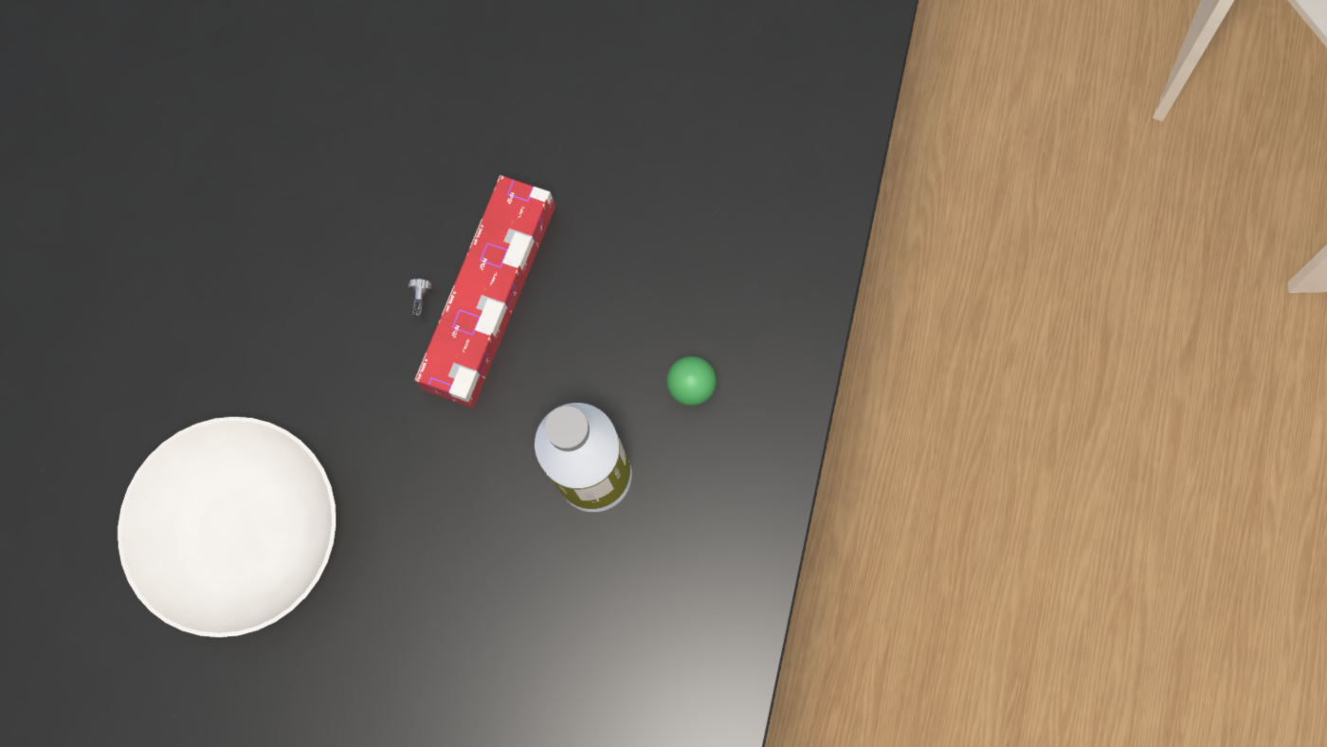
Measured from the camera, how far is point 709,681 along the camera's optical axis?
128.7 centimetres

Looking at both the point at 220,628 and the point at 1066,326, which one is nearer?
the point at 220,628

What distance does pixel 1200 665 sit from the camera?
6.541 ft

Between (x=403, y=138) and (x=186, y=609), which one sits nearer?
(x=186, y=609)

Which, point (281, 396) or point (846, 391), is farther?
point (846, 391)

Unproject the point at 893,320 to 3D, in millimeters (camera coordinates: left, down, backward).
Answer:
(-295, -68, -2121)

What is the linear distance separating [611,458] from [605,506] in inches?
4.70

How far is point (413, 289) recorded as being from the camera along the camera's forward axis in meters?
1.37

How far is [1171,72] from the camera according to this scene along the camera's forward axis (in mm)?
2171

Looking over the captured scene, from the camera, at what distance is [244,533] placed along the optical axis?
1335 mm

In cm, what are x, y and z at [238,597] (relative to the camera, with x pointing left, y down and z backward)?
(34.0, 17.9, -131.8)

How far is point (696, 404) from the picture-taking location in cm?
132.0

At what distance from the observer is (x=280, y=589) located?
131.3 cm

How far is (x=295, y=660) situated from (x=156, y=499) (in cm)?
17.1

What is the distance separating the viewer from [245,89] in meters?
1.43

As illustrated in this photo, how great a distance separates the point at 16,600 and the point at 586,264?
53.7 cm

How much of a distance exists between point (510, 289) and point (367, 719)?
14.16 inches
